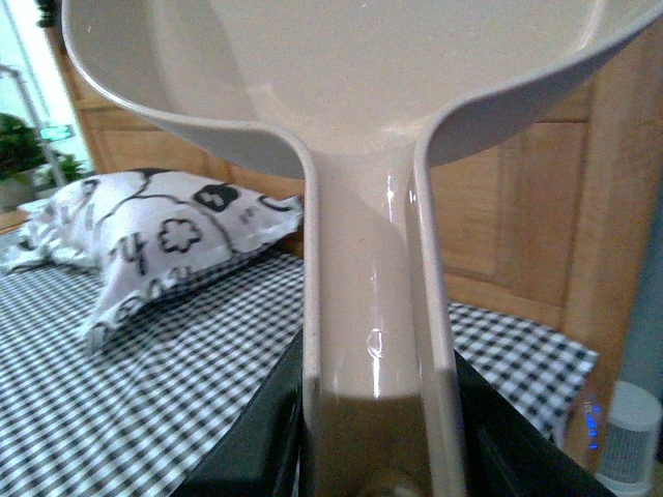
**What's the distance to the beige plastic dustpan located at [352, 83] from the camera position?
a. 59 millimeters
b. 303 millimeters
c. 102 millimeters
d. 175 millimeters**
d

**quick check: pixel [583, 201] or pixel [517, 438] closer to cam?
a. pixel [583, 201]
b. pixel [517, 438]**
b

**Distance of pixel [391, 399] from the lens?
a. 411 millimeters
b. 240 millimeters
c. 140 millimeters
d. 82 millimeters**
d

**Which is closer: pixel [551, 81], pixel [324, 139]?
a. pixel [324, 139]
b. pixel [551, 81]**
b

